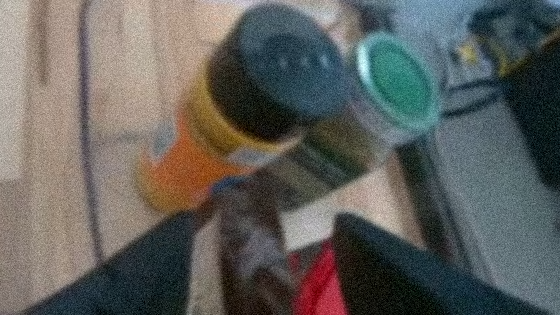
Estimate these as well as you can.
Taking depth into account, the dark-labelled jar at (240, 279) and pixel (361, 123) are 80 mm apart.
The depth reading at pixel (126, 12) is 259 mm.
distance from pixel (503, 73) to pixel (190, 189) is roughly 2391 mm
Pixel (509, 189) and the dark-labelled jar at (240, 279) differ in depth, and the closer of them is the dark-labelled jar at (240, 279).
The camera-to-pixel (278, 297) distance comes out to 127 mm.
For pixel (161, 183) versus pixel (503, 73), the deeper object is pixel (503, 73).
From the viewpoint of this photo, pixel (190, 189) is 188 mm away.
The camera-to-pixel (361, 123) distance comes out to 174 mm.
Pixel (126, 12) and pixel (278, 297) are 205 mm apart.
